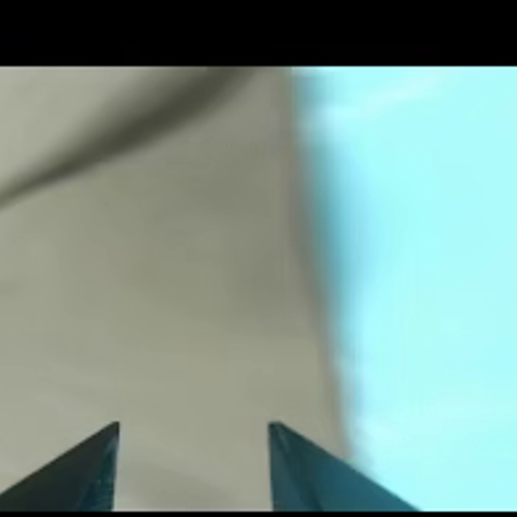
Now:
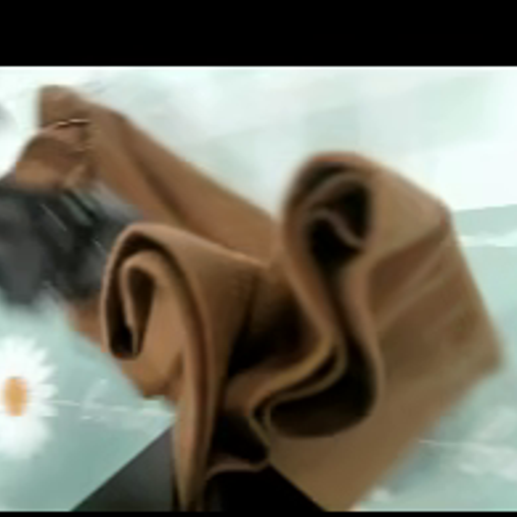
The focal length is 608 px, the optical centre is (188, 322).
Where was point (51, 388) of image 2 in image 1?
out of view
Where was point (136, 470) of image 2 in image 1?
on the gripper
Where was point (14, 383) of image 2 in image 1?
out of view
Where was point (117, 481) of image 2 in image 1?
on the gripper
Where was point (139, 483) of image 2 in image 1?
on the gripper
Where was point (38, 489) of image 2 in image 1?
out of view
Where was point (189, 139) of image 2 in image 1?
out of view
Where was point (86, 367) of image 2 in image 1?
out of view
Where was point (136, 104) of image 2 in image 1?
out of view
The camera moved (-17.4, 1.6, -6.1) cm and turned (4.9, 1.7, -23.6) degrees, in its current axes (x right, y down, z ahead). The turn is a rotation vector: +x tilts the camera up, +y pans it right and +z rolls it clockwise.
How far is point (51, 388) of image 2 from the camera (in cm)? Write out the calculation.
Same point in image 1: out of view, so can't triangulate
Estimated depth ≈ 56.4 cm
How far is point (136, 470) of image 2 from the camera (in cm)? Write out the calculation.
Same point in image 1: it moves with the camera, so can't triangulate
Estimated depth ≈ 15.3 cm
